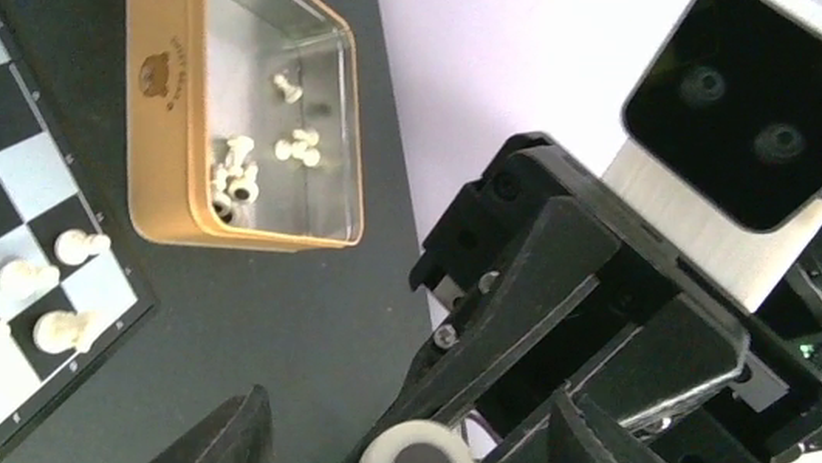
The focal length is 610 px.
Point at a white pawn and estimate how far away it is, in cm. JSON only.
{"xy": [76, 245], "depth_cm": 27.8}
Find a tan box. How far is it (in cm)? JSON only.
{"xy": [236, 51], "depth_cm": 43.9}
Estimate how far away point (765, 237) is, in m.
0.14
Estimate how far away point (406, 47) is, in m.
0.76
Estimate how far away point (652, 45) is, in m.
0.67
